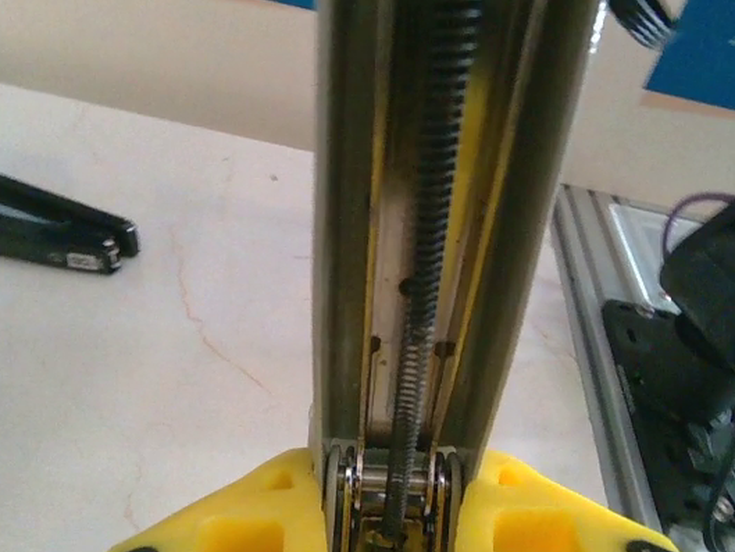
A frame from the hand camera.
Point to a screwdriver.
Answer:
No screwdriver visible
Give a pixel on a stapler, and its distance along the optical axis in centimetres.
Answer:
423,228, 6.0 centimetres
